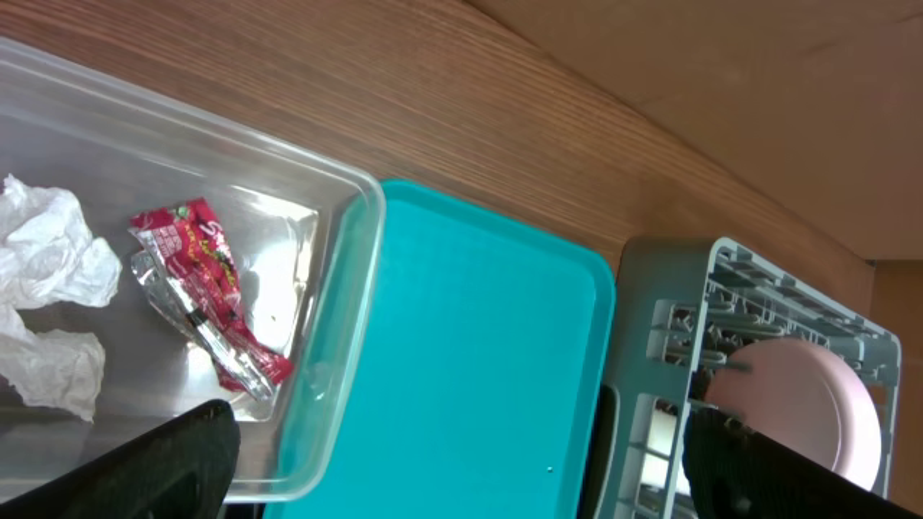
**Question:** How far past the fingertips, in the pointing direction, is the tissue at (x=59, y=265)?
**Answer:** 16.3 centimetres

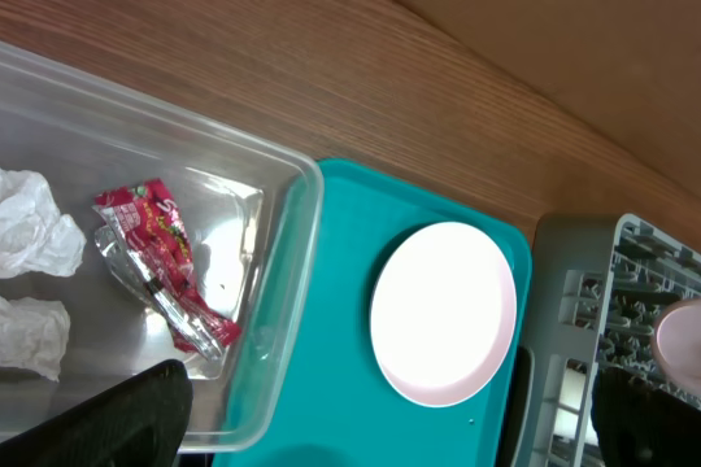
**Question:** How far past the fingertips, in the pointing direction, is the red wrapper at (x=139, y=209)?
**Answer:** 19.3 centimetres

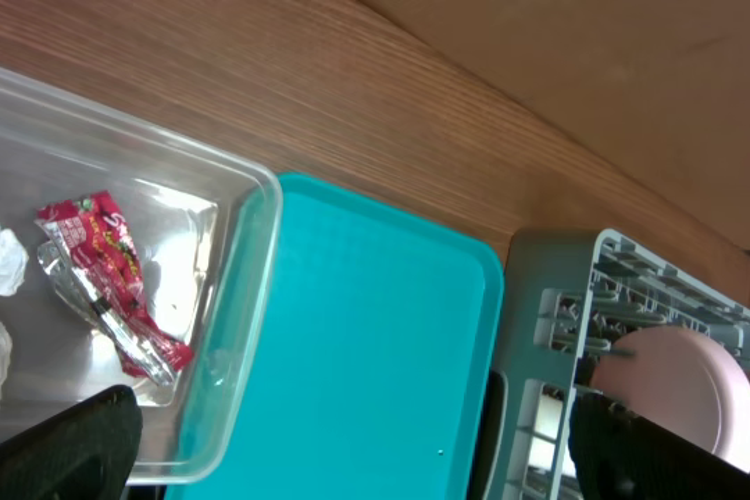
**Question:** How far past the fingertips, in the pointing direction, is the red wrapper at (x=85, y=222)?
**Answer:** 19.3 centimetres

